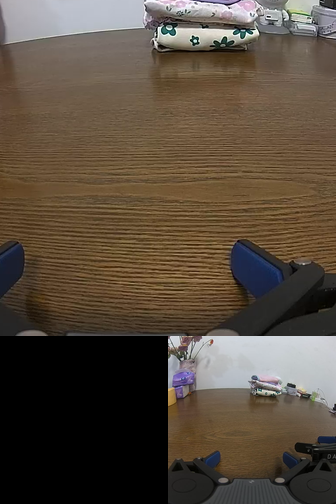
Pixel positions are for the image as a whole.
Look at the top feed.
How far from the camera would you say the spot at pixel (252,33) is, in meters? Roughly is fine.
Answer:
0.45 m
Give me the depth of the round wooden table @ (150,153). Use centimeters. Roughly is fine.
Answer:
25 cm
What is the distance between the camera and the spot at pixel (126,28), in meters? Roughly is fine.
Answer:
0.70 m
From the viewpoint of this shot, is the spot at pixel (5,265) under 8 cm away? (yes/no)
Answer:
no
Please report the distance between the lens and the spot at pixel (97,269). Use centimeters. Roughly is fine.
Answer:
16 cm
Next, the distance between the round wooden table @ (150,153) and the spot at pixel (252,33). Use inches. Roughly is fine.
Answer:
12 in
